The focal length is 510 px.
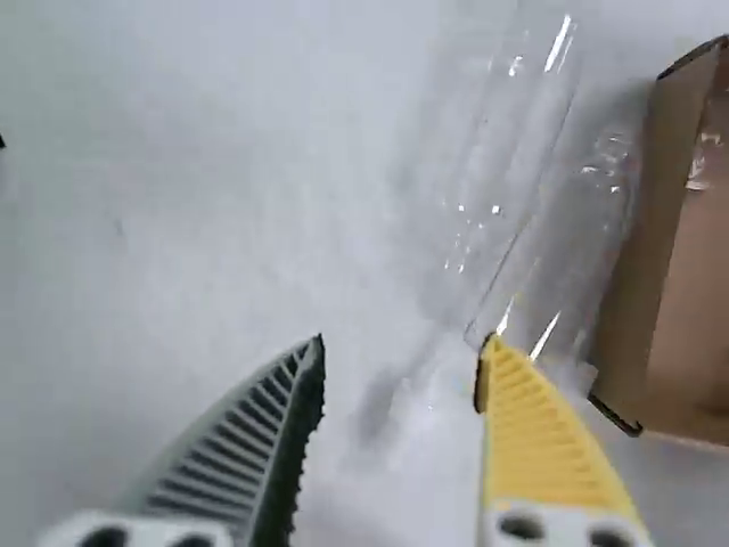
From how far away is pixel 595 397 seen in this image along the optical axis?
0.237 m

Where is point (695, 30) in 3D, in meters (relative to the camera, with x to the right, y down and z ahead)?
(0.154, -0.113, 0.237)

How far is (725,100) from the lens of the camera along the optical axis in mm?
236

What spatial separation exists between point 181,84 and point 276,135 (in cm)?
5.1

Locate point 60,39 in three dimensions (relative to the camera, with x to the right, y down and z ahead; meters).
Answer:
(-0.146, -0.113, 0.248)

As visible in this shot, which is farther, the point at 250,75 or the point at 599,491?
the point at 250,75

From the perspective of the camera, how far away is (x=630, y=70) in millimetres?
239

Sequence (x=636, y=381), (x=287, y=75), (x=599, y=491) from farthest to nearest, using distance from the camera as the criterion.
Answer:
1. (x=287, y=75)
2. (x=636, y=381)
3. (x=599, y=491)

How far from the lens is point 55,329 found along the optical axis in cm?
25.0

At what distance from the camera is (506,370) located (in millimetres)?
114

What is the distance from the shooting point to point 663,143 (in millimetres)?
223

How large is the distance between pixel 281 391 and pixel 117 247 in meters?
0.177

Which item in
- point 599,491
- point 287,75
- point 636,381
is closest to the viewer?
point 599,491

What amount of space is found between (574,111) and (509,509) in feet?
0.691

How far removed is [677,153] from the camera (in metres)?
0.210

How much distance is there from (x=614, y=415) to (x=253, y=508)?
0.187 metres

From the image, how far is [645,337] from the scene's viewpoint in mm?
207

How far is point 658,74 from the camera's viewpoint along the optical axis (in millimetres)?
238

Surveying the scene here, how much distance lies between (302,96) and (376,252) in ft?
0.269

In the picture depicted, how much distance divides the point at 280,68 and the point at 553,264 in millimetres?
158

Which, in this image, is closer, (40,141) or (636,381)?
(636,381)

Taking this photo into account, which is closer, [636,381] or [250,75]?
[636,381]

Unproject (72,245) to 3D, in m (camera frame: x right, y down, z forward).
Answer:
(-0.140, -0.014, 0.249)
